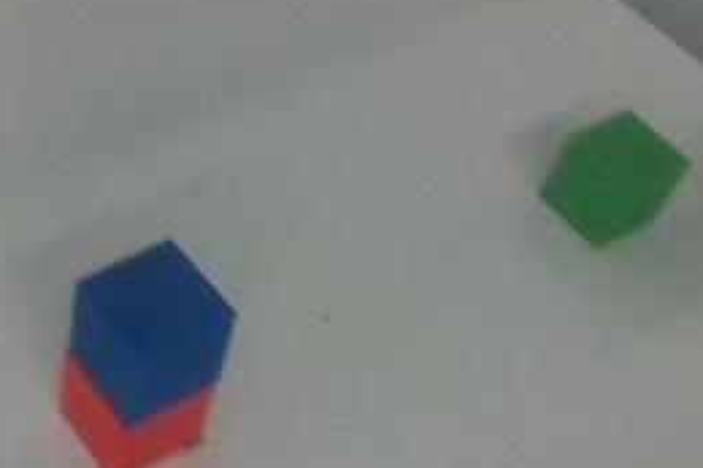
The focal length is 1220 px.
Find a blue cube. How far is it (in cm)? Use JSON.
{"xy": [155, 317], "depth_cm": 50.3}
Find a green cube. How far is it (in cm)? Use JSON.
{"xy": [617, 171], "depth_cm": 67.2}
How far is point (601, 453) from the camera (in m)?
0.622
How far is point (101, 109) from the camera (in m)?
0.743
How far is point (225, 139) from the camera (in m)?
0.734
